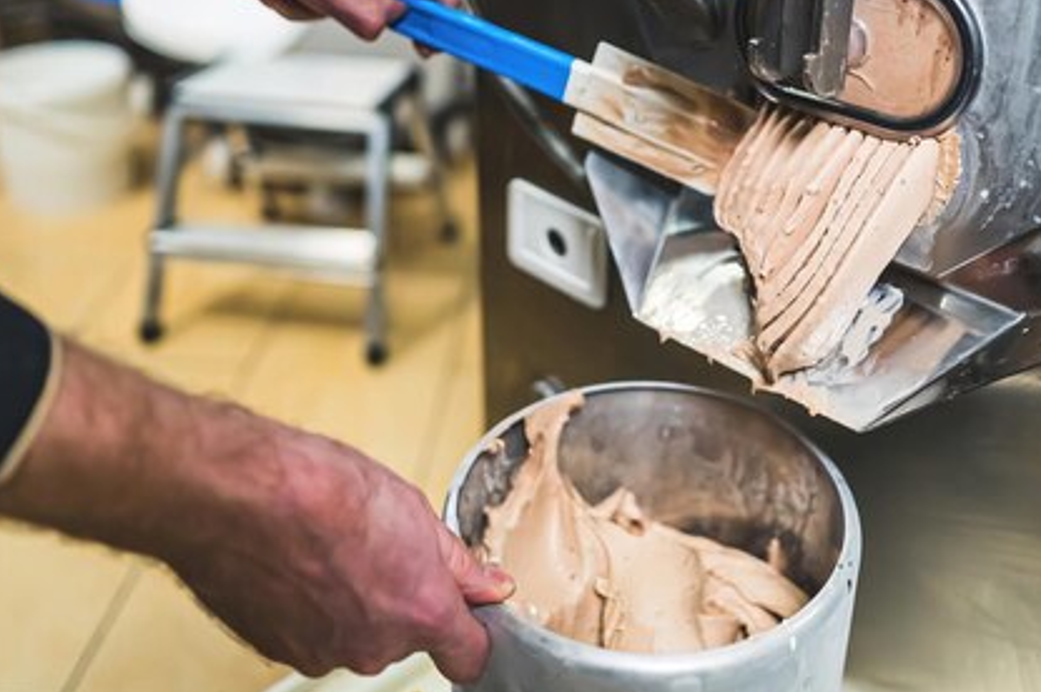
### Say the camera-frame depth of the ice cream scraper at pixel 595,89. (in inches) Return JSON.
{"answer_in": 35.4}

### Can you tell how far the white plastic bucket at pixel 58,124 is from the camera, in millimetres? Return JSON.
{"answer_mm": 2578}

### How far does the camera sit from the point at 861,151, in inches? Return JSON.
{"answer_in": 31.9}

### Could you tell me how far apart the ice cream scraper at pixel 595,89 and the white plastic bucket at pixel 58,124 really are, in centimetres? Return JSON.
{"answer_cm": 194.8}

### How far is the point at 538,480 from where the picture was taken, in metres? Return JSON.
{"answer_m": 0.956}

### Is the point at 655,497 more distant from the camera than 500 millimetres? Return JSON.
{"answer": true}

